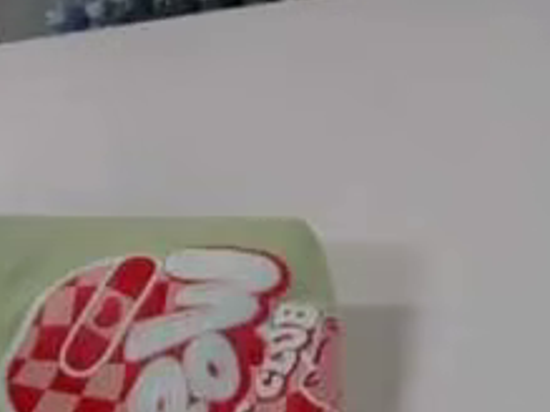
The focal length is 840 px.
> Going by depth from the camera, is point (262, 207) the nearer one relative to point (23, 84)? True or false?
true
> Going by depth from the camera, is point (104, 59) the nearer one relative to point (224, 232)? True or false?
false
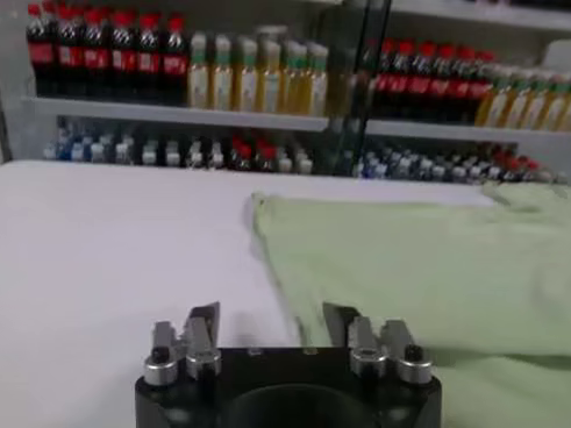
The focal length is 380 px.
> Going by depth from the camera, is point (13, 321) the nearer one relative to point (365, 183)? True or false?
true
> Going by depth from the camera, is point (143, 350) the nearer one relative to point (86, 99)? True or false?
true
